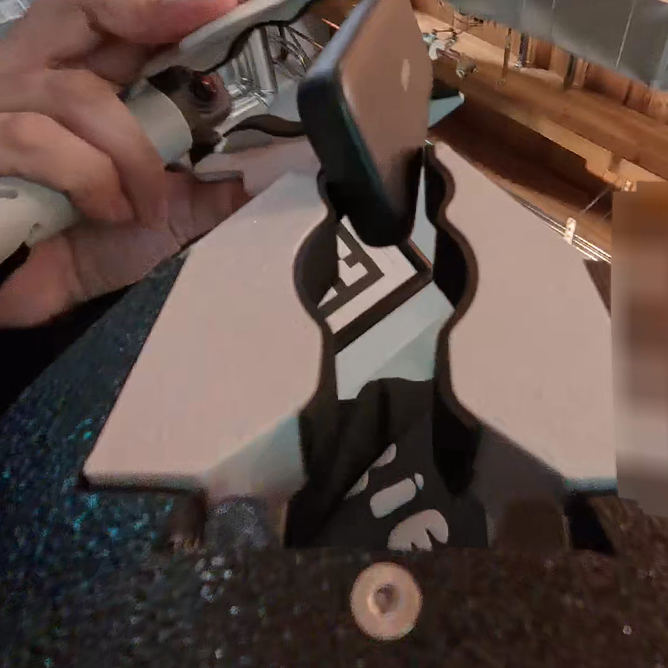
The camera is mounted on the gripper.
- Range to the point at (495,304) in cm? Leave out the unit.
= 8.6
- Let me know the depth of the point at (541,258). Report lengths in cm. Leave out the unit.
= 9.3
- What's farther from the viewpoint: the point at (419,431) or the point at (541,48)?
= point at (541,48)
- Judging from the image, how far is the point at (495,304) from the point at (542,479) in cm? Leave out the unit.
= 2.7
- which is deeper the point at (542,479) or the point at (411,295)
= point at (411,295)
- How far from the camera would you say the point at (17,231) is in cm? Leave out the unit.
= 15.4
